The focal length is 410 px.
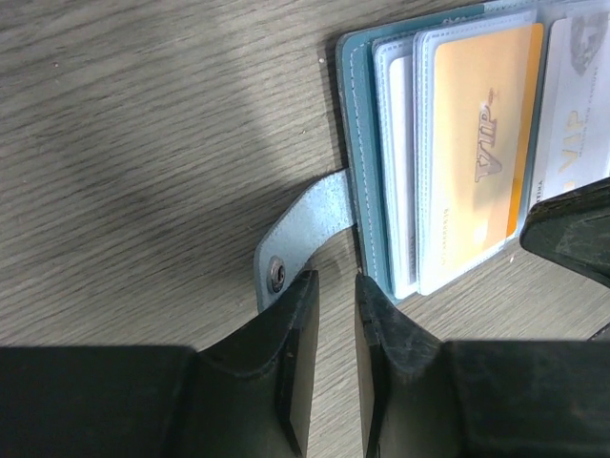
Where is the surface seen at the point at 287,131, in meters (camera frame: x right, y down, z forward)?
(-0.005, -0.029, 0.125)

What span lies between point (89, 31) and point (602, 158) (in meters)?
0.210

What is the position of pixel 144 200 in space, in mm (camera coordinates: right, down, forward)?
(-43, -8, 116)

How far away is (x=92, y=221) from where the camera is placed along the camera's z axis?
113 mm

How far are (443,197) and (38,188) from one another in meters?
0.121

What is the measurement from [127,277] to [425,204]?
0.098 m

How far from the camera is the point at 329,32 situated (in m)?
0.118

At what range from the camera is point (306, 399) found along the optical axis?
11.9 centimetres

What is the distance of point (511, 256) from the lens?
0.204 meters

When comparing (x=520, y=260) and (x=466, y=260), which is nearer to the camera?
(x=466, y=260)

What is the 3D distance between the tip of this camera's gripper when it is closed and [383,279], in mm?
21

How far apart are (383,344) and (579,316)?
0.260m

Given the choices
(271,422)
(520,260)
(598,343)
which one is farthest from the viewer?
(520,260)

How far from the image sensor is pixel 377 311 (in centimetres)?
10.1

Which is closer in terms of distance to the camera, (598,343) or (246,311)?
(598,343)

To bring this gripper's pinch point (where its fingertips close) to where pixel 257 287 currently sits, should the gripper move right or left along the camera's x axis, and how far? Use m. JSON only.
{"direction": "left", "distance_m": 0.024}

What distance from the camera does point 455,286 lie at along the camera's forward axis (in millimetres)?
193

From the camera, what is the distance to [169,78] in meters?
0.106

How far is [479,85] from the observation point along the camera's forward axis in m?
0.131

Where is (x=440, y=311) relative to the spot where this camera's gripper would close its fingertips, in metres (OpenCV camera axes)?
(0.056, 0.022, 0.047)

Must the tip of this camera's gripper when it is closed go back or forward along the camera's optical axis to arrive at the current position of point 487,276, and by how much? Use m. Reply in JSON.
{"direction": "forward", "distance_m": 0.052}

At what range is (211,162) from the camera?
4.69 inches

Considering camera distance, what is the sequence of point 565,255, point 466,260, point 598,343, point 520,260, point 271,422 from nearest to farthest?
1. point 598,343
2. point 271,422
3. point 565,255
4. point 466,260
5. point 520,260

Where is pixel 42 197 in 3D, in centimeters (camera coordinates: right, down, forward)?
(-6.4, -0.8, 10.6)

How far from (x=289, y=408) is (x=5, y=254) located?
0.265ft

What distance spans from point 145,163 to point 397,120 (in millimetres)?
74

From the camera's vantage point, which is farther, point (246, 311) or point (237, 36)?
point (246, 311)
